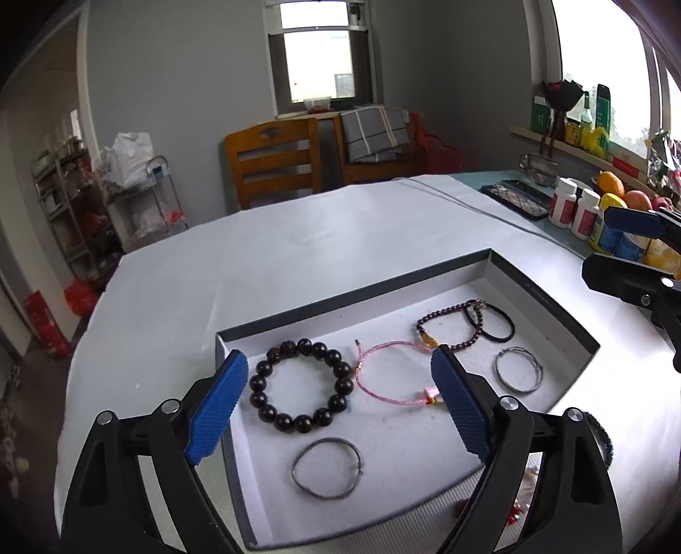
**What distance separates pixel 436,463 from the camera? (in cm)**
13.9 cm

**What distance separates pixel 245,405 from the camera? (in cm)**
18.7 cm

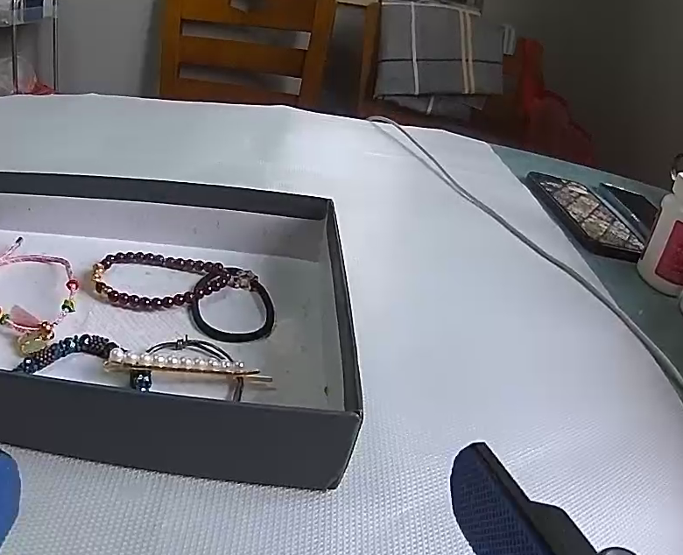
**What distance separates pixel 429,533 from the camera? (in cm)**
17.9 cm

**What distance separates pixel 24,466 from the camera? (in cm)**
16.2 cm

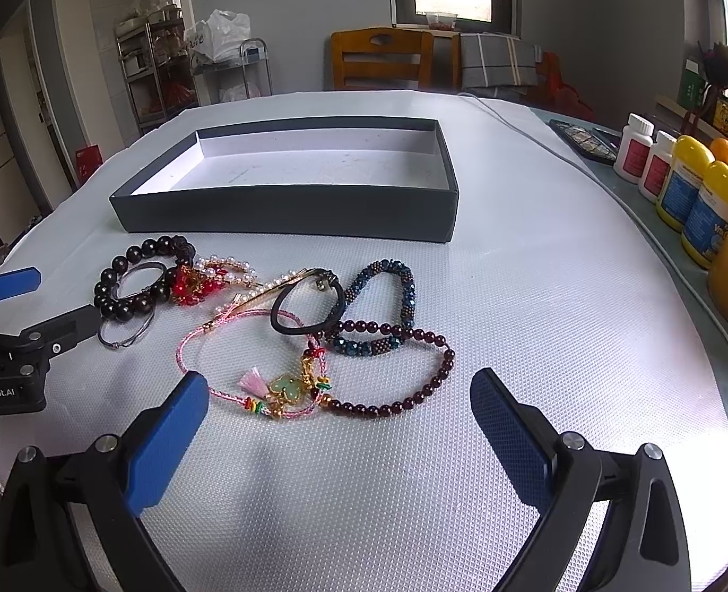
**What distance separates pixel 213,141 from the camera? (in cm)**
34.5 cm

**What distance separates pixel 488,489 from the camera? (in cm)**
11.3 cm

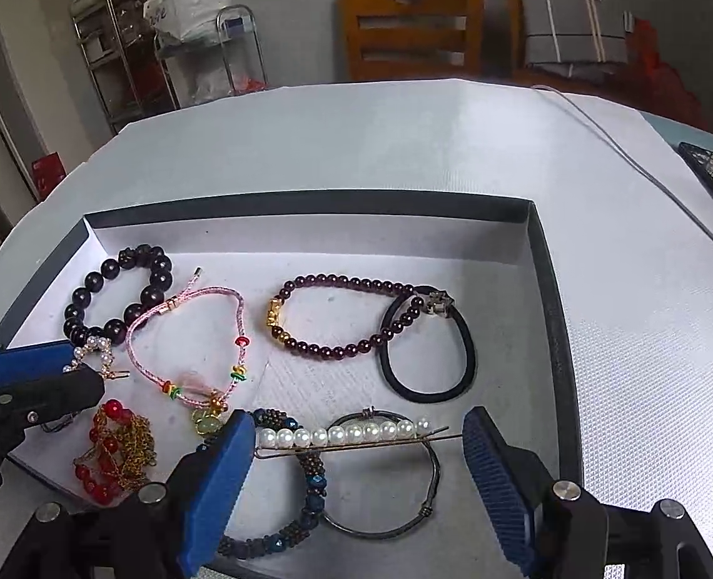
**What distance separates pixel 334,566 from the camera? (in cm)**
10.6 cm

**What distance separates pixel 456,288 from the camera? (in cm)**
18.7 cm

